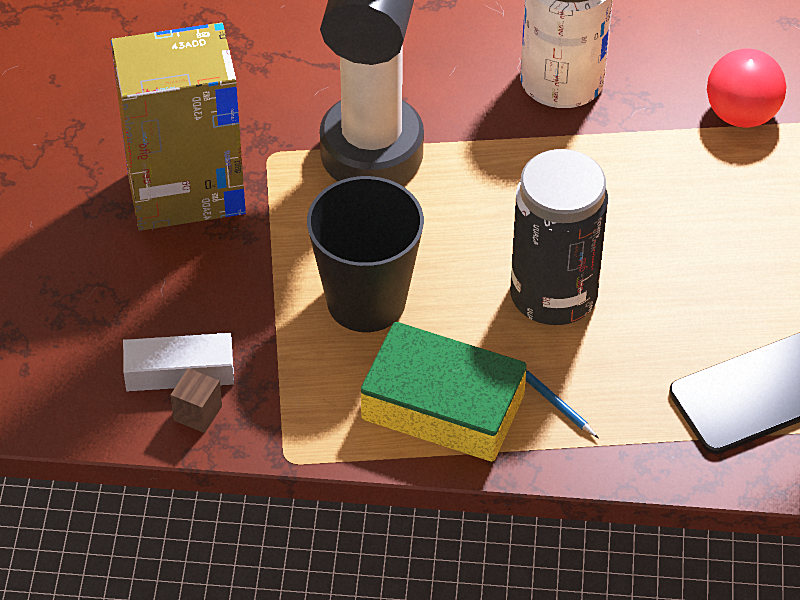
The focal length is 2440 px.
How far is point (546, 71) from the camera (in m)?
2.06
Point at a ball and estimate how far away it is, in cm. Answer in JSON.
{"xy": [746, 87], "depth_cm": 203.4}
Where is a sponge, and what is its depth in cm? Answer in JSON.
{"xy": [443, 391], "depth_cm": 186.1}
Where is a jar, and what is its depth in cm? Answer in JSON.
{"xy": [558, 237], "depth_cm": 185.9}
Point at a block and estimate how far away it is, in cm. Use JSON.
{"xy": [196, 400], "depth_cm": 186.4}
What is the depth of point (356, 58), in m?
1.92
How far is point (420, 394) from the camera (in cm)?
185.9
